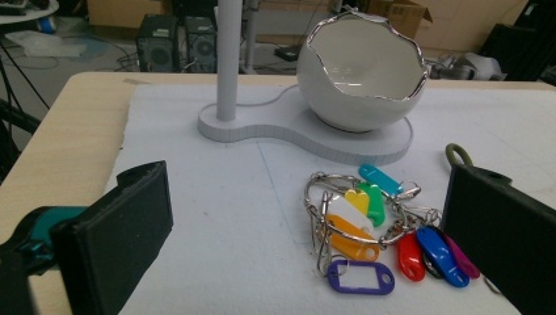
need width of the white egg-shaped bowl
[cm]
12.9 cm

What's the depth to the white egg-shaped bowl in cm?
35.5 cm

